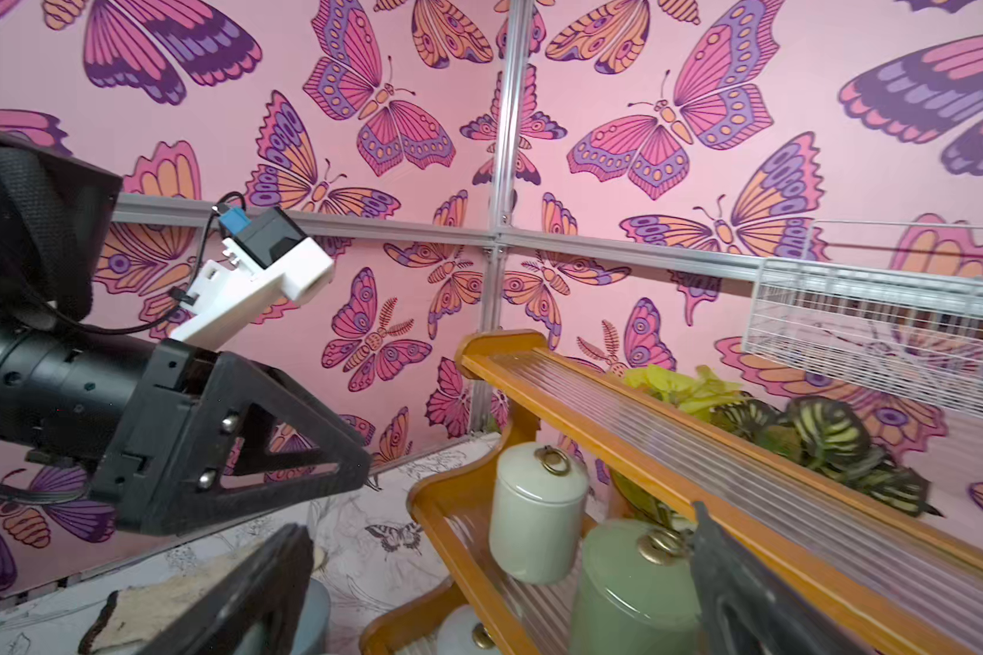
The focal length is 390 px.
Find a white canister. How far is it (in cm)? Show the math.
Location: (539, 477)
Opposite edges: (492, 506), (582, 521)
Span in the image = √((582 − 492)² + (521 − 506)²) = 91 px
Real span ≈ 6.9 cm
Depth = focal length × real span ÷ span in the image = 390 × 6.9 ÷ 91 = 29.6 cm
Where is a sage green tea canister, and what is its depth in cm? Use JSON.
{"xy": [633, 630], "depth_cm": 21.4}
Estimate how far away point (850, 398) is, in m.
0.46
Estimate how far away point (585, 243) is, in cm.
66.0
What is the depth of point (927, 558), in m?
0.18
